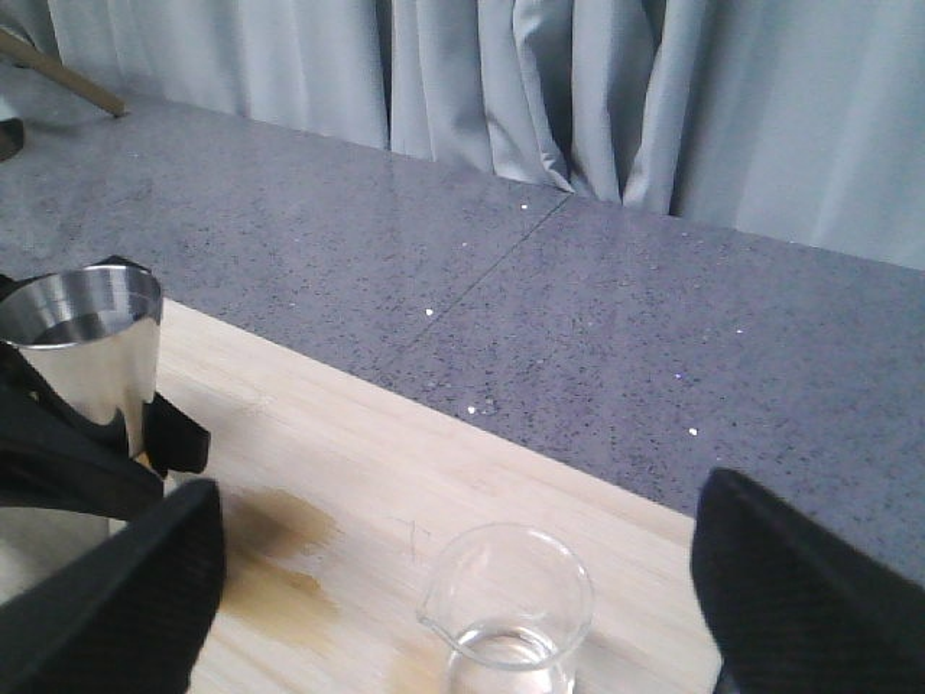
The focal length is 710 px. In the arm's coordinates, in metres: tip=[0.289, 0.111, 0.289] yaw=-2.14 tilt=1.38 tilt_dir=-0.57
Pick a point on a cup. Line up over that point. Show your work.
Cup: pixel (509, 599)
Spot straight below the gripper: below the image
Offset right in the image: about 0.012 m
Offset up in the image: about 0.073 m
Image right, in the arm's axes = (cos(yaw), sin(yaw)) = (cos(-2.14), sin(-2.14)) = (-0.539, -0.842)
Image up, in the arm's axes = (-sin(yaw), cos(yaw)) = (0.842, -0.539)
Move = offset right * image right + offset up * image up = 0.012 * (-0.539, -0.842) + 0.073 * (0.842, -0.539) = (0.055, -0.049) m
Target = tip + move = (0.289, 0.111) + (0.055, -0.049) = (0.344, 0.062) m
Distance to move = sqrt(0.055^2 + (-0.049)^2) = 0.074 m
Lined up before moving (within 0.02 m)? 0.074 >= 0.02, so no
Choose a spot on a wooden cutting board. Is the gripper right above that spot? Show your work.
Wooden cutting board: pixel (349, 480)
Spot straight below the gripper: below the image
Offset right in the image: about -0.057 m
Offset up in the image: about 0.162 m
Image right, in the arm's axes = (cos(yaw), sin(yaw)) = (cos(-2.14), sin(-2.14)) = (-0.539, -0.842)
Image up, in the arm's axes = (-sin(yaw), cos(yaw)) = (0.842, -0.539)
Move = offset right * image right + offset up * image up = -0.057 * (-0.539, -0.842) + 0.162 * (0.842, -0.539) = (0.167, -0.039) m
Target = tip + move = (0.289, 0.111) + (0.167, -0.039) = (0.456, 0.072) m
Distance to move = sqrt(0.167^2 + (-0.039)^2) = 0.171 m
Lined up (within 0.02 m)? 0.171 >= 0.02, so no
